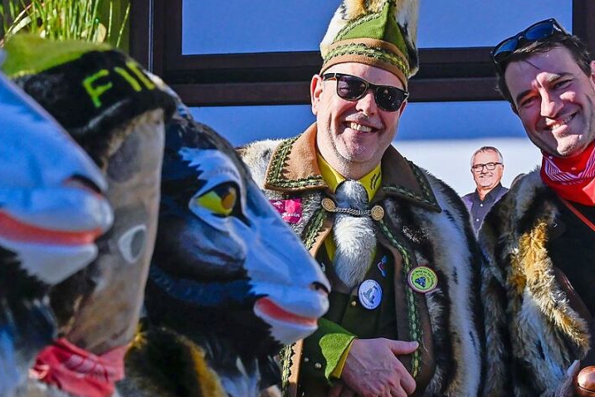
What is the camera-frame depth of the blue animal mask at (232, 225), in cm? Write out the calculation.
Opposite edges: (182, 105), (182, 329)
Real span across the line of sight ~ 25.5 cm
Apparent span = 329 - 105 = 224 px
Focal length ~ 1260 px
Distance from the camera = focal length * real span / apparent span = 1260 * 25.5 / 224 = 143.4 cm
